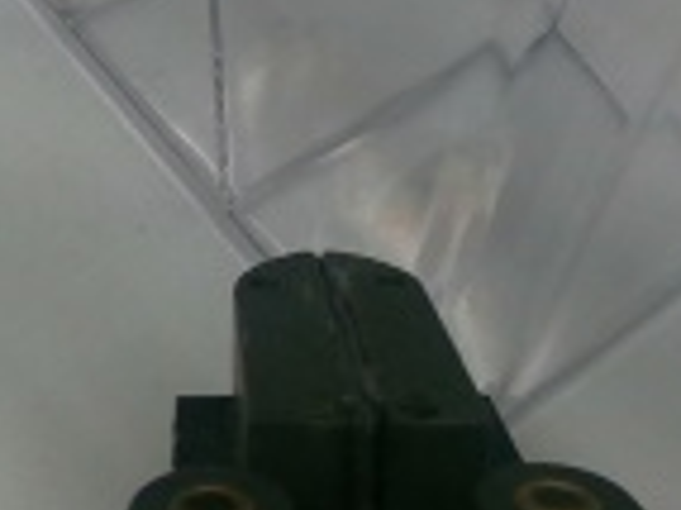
[request] Depth to the surface at 11,150, please. Report lengths in cm. Answer in a sentence.
[reply] It's roughly 13.8cm from the lens.
[request] Find the distance between the surface at 226,250 and the surface at 373,145. Report lengths in cm. Tell me briefly.
[reply] About 2.3cm apart.
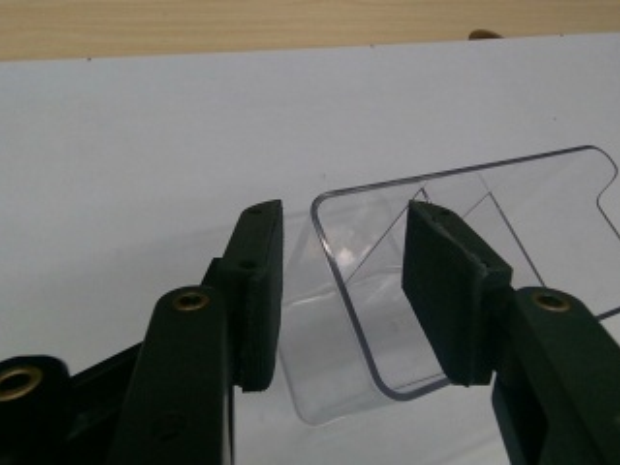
[request] Depth to the surface at 582,41, please. Report lengths in cm. Answer in a sentence.
[reply] It's roughly 39.2cm from the lens.
[request] Find the distance between the surface at 582,41 and the surface at 165,254. Report lengths in cm. Tell me briefly.
[reply] About 42.3cm apart.
